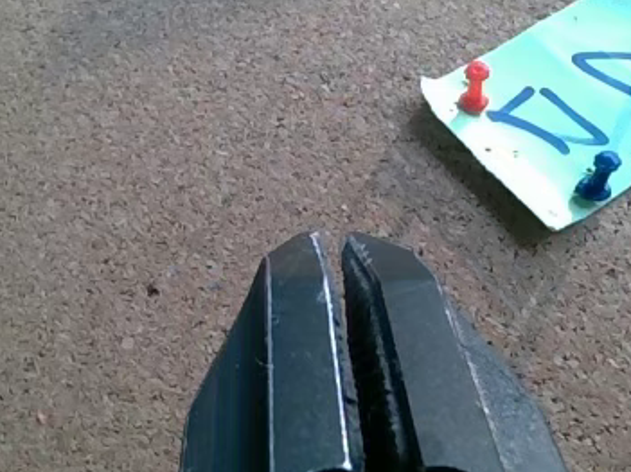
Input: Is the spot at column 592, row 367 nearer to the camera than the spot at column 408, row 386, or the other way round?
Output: spot at column 408, row 386
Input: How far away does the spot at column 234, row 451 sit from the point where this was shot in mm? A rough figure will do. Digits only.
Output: 62
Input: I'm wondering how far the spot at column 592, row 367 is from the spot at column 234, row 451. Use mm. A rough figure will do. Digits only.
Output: 112
